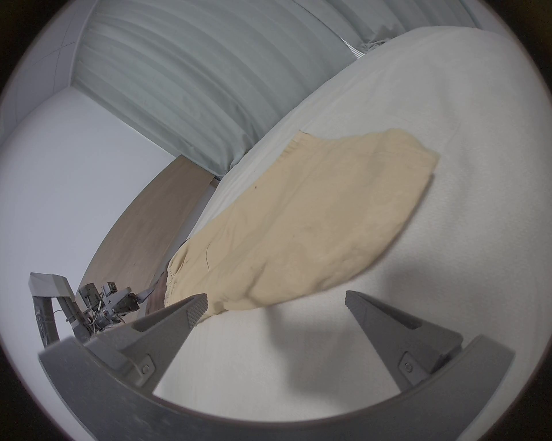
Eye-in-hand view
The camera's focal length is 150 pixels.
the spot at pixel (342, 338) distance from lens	6.4 centimeters.
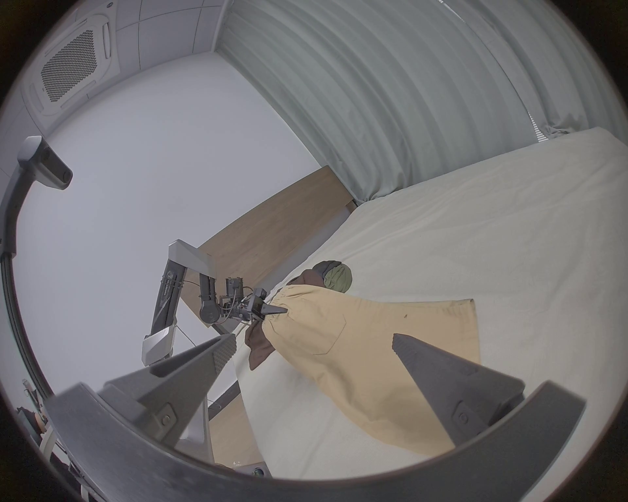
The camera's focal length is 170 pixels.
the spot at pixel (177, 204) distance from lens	87.9 centimeters.
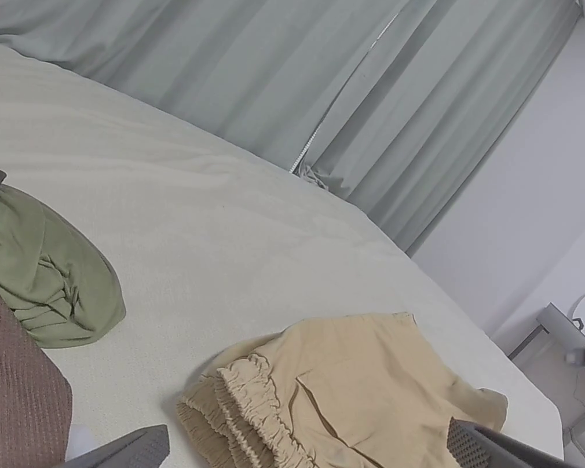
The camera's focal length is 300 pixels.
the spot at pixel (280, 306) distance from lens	34.9 centimeters.
